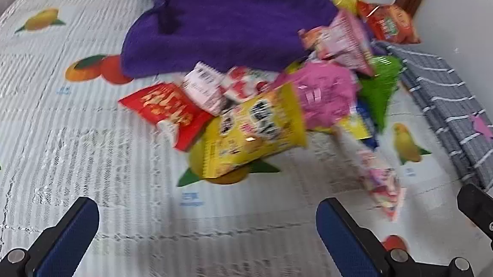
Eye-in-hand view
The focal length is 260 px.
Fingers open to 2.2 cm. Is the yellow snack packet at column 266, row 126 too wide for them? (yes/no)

Yes.

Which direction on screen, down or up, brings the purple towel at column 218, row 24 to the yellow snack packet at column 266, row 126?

Down.

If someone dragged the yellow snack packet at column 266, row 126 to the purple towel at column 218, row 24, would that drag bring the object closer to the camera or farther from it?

Farther.

